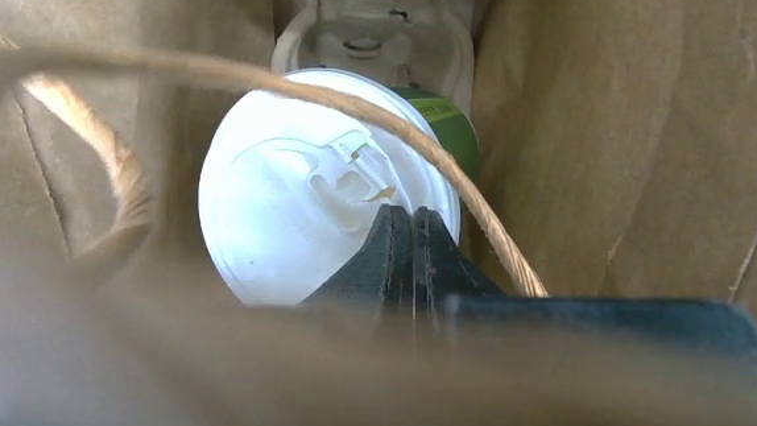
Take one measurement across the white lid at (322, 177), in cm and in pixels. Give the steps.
Real span ≈ 6.9 cm
Opposite edges: (202, 226), (404, 145)
Span in the image = √((404 − 202)² + (226 − 145)²) = 218 px
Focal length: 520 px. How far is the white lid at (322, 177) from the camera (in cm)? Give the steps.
Distance = focal length × real span / span in the image = 520 × 6.9 / 218 = 16.5 cm
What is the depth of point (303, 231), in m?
0.159
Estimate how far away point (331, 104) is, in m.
0.148
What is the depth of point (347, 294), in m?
0.084
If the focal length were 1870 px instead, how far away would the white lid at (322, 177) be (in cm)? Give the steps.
Distance = focal length × real span / span in the image = 1870 × 6.9 / 218 = 59.2 cm
